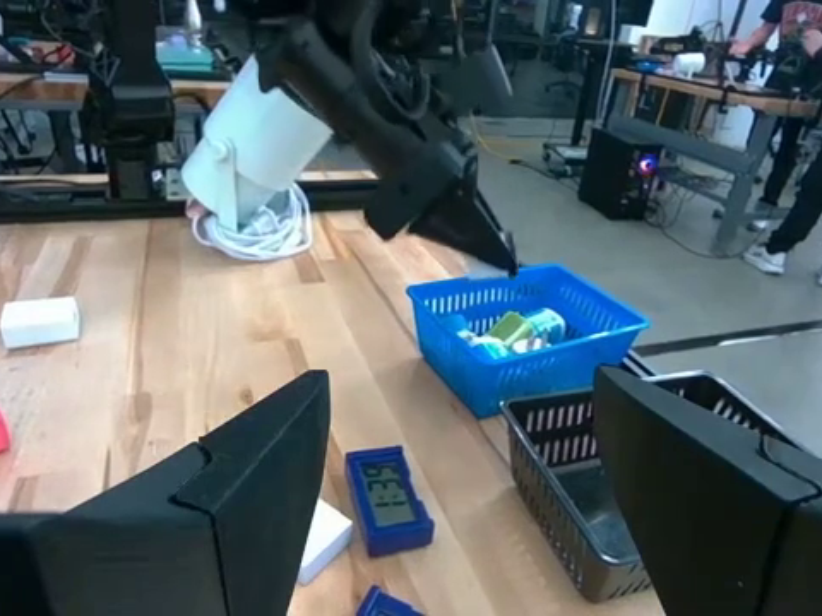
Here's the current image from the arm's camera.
fingertips to the blue bin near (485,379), forward component along the approach axis only? Answer: about 23.0 cm
Left/right offset of the blue bin with respect to the end effector? Answer: right 3.1 cm
